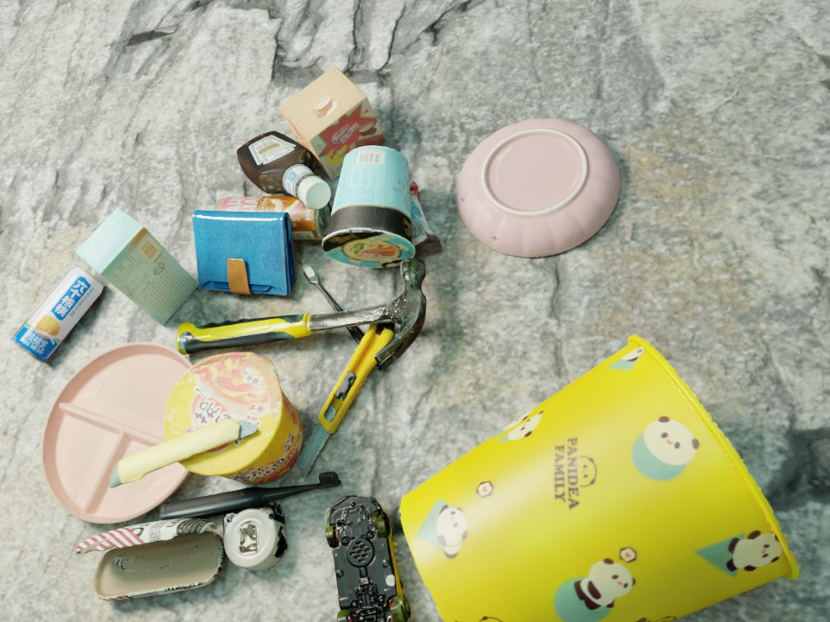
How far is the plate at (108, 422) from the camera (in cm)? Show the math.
Edge pixels: (118, 346), (118, 523)
Physical span parallel to the image plane ≈ 21.7 cm
Span in pixels = 523 − 346 = 177 px
Focal length ≈ 790 px
Distance from the camera = focal length × physical span ÷ span in pixels = 790 × 21.7 ÷ 177 = 96.9 cm
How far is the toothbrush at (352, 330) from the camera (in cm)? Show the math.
Edge pixels: (302, 267), (376, 330)
Physical span parallel to the image plane ≈ 11.7 cm
Span in pixels = √((376 − 302)² + (330 − 267)²) = 97 px
Distance from the camera = focal length × physical span ÷ span in pixels = 790 × 11.7 ÷ 97 = 95.3 cm
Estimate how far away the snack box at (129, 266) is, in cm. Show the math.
Edge pixels: (95, 229), (182, 305)
Physical span parallel to the image plane ≈ 14.2 cm
Span in pixels = √((182 − 95)² + (305 − 229)²) = 116 px
Distance from the camera = focal length × physical span ÷ span in pixels = 790 × 14.2 ÷ 116 = 96.7 cm
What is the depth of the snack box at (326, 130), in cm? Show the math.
Edge pixels: (327, 69), (383, 143)
Physical span parallel to the image plane ≈ 12.0 cm
Span in pixels = √((383 − 327)² + (143 − 69)²) = 93 px
Distance from the camera = focal length × physical span ÷ span in pixels = 790 × 12.0 ÷ 93 = 101.9 cm
